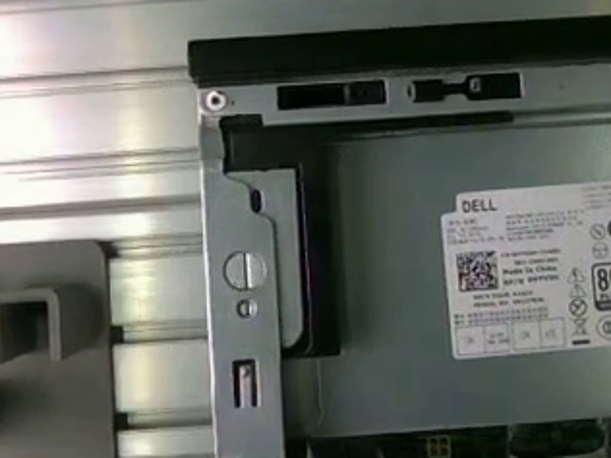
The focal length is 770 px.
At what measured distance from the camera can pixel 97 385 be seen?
0.351m

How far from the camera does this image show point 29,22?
0.355 meters

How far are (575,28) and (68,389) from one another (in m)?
0.269

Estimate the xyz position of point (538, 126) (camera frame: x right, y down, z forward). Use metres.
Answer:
(0.060, -0.027, 0.197)

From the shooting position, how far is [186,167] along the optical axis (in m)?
0.357

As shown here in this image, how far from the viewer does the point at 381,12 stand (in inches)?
14.07

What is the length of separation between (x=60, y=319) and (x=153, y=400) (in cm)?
6.8

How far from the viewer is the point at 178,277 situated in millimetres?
357

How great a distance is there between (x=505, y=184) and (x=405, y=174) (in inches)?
1.03

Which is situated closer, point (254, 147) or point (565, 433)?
point (254, 147)

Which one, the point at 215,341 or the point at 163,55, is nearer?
the point at 215,341

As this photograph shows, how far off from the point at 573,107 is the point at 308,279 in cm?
7.9

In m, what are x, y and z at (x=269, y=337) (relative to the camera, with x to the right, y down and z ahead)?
(-0.009, 0.026, 0.183)

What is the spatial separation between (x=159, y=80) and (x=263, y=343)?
0.678ft

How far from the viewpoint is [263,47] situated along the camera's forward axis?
0.185 metres

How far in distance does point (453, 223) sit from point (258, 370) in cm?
6.2

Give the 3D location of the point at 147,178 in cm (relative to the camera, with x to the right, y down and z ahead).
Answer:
(-7.4, -2.4, 35.6)

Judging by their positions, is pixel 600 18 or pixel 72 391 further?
pixel 72 391

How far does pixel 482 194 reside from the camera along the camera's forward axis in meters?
0.198

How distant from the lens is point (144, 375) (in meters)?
0.356

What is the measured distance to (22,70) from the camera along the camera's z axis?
35.5cm
